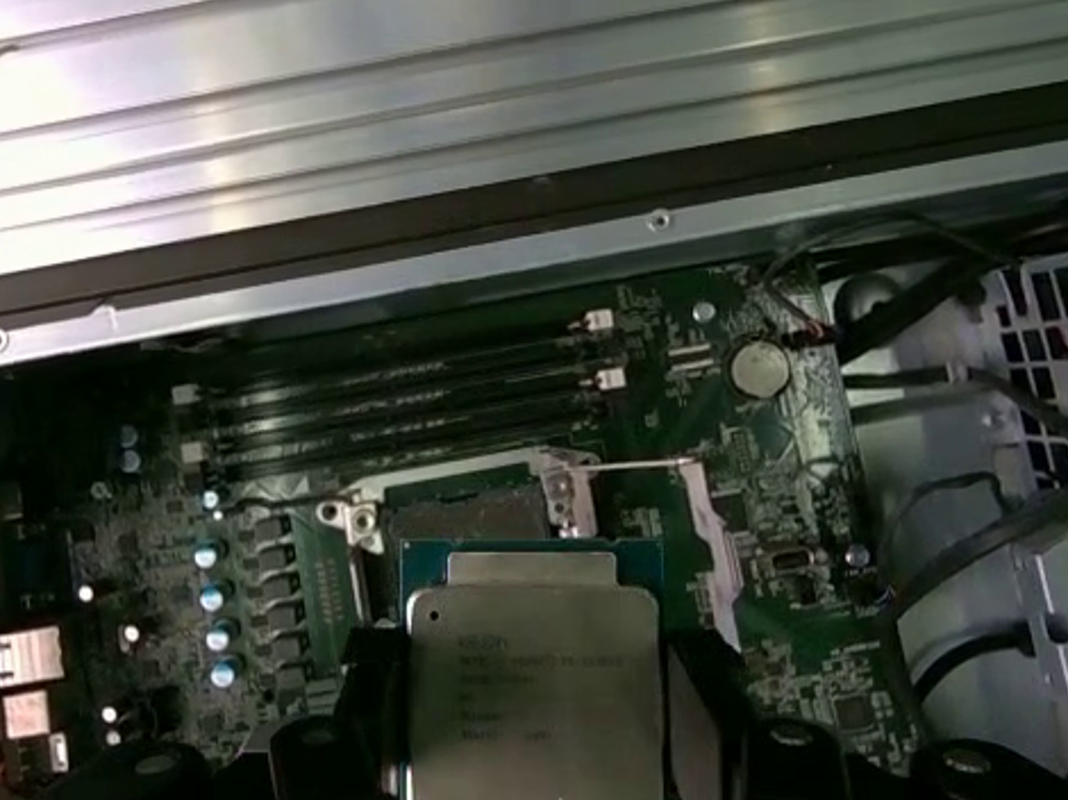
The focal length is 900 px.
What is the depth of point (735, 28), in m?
0.364
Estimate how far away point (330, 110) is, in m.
0.365
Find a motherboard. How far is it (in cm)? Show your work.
Location: (662, 407)
Edge pixels: (71, 508), (866, 518)
Size in the image = √((866 - 71)² + (518 - 508)²) = 795 px
Real size ≈ 28.7 cm
Depth = focal length × real size / size in the image = 900 × 28.7 / 795 = 32.5 cm
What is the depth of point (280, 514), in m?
0.323
